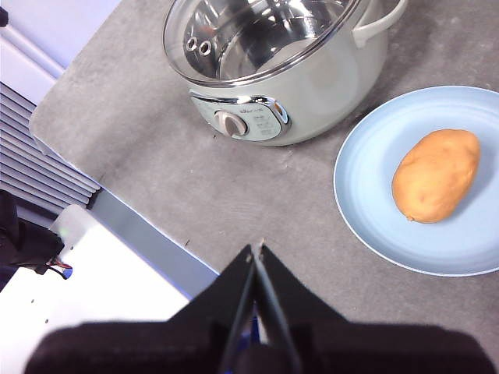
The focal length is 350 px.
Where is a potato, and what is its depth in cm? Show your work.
Position in the image: (436, 175)
Opposite edges: (405, 215), (468, 131)
Span in pixels = √((468 − 405)² + (215 − 131)²) = 105 px
Physical span ≈ 9.4 cm
Depth = focal length × physical span ÷ span in pixels = 350 × 9.4 ÷ 105 = 31.3 cm
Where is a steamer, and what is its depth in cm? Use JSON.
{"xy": [312, 86], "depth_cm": 35.2}
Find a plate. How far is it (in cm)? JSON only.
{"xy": [366, 211], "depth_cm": 37.1}
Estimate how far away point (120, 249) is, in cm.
50.6
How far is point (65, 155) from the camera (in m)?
0.644
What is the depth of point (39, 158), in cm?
145.8
